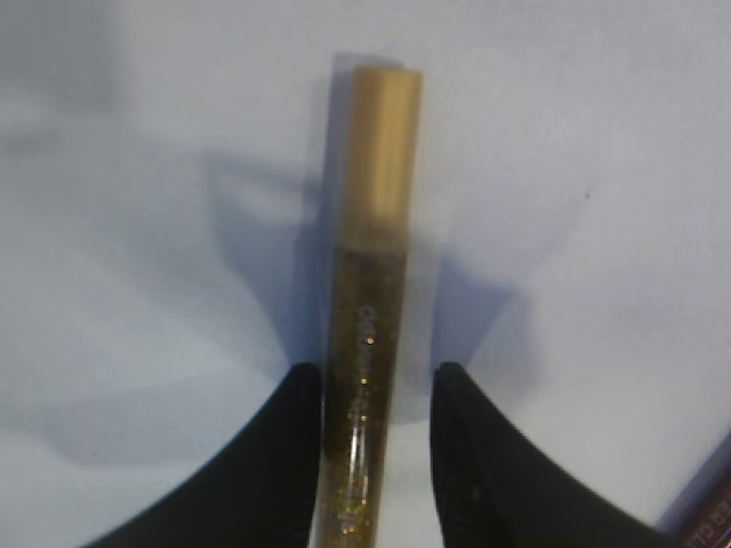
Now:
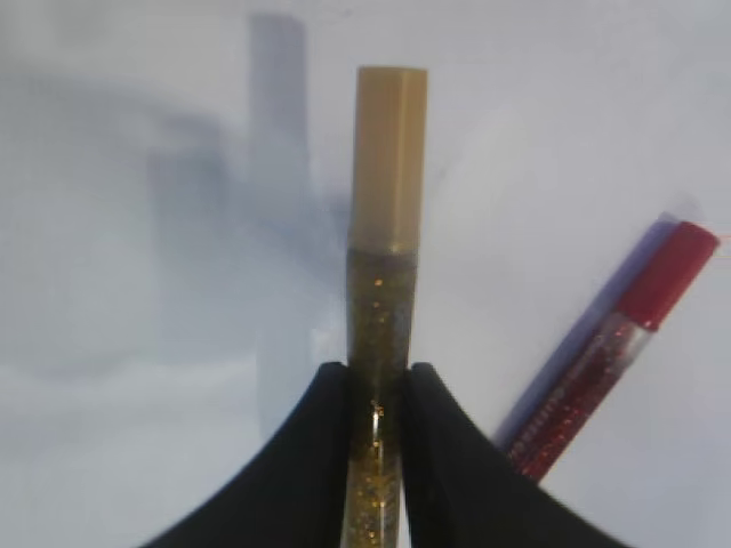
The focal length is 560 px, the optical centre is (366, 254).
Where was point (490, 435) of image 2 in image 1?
[662, 510]
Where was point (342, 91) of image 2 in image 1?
[463, 95]
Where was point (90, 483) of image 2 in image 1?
out of view
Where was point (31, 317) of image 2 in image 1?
[106, 393]
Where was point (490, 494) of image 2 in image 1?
on the gripper
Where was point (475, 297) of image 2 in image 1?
[645, 345]
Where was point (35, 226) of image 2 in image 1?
[101, 291]
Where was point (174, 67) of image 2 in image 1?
[247, 87]
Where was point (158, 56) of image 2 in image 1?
[226, 74]
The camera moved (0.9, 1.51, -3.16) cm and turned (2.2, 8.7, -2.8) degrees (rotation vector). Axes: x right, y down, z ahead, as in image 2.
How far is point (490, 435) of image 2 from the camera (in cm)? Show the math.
In image 1: (662, 510)
Lens distortion: small
Corrected for the turn = (662, 510) rotated by (-2.2, -8.7, 2.8) degrees = (552, 531)
Disparity in y = 531 − 435 = 96 px
Pixels from centre = 531 − 254 = 277 px
Depth = (focal length × move down − pixels from centre × move ahead) / disparity = (560 × 1.51 − 277 × (-3.16)) / 96 = (845.6 − (-875.32)) / 96 = 1720.92 / 96 = 17.9 cm
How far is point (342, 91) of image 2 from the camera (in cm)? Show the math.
In image 1: (463, 95)
Lens distortion: small
Corrected for the turn = (463, 95) rotated by (-2.2, -8.7, 2.8) degrees = (383, 123)
Disparity in x = 383 − 342 = 41 px
Pixels from centre = 383 − 366 = 17 px
Depth = (focal length × move right − pixels from centre × move ahead) / disparity = (560 × 0.9 − 17 × (-3.16)) / 41 = (504 − (-53.72)) / 41 = 557.72 / 41 = 13.6 cm
